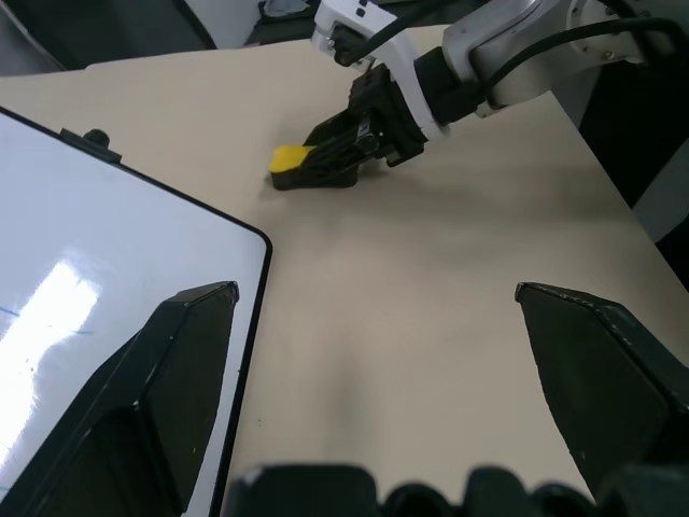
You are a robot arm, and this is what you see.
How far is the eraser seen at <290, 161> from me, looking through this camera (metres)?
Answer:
That's 0.325 m.
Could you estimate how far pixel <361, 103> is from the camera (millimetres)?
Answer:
About 281 mm from the camera.
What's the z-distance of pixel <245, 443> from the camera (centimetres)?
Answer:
Looks like 19.6 cm.
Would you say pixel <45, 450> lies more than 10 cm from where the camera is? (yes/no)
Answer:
no
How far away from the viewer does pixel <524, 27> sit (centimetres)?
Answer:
Estimated at 23.3 cm.
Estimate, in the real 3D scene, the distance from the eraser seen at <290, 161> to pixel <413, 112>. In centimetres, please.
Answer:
Around 10.4 cm.
